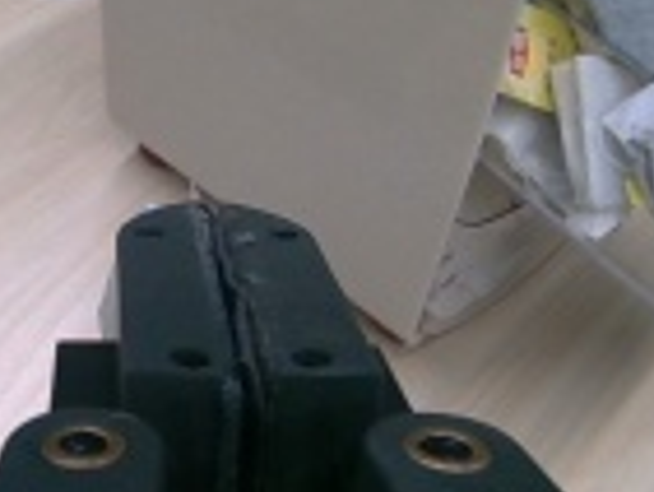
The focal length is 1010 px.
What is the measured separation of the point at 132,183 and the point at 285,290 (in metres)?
0.33

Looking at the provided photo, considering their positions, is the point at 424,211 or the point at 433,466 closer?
the point at 433,466

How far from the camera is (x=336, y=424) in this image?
0.278 ft

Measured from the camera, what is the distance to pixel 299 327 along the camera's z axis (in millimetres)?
91

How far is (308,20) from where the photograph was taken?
11.73 inches

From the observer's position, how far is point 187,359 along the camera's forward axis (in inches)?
3.45

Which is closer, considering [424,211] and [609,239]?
[609,239]

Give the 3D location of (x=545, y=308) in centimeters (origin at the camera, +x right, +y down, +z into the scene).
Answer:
(7.8, 2.3, 39.7)

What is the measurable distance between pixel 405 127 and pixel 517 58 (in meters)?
0.04

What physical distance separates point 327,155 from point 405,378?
90 millimetres

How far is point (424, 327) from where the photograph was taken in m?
0.35

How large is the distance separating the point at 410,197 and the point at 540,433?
0.10m

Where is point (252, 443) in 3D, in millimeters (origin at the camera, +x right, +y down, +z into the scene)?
(-7, 17, 87)

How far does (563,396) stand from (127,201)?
7.07 inches

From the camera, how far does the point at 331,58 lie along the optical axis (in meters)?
0.30

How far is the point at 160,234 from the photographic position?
123 mm

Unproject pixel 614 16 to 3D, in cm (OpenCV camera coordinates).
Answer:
(7.2, -5.9, 27.9)

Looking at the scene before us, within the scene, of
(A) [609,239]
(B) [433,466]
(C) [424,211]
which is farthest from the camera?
(C) [424,211]

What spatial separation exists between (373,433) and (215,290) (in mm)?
29

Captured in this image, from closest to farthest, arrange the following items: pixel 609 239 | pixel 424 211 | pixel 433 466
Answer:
pixel 433 466
pixel 609 239
pixel 424 211

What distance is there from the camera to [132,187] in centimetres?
41.2

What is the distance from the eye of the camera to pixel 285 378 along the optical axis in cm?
8.3
